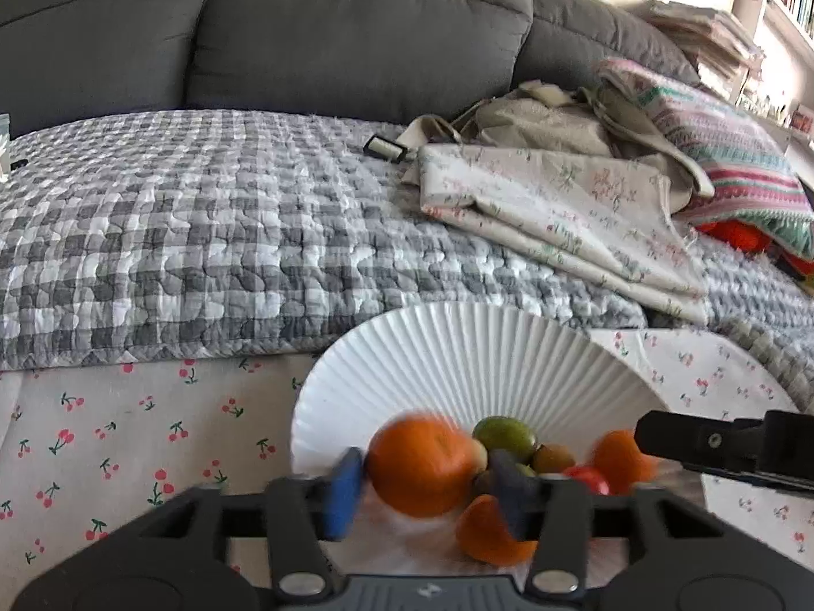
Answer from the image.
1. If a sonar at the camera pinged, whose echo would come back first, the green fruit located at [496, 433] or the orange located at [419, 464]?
The orange.
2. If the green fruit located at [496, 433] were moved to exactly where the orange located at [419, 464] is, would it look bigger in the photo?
Yes.
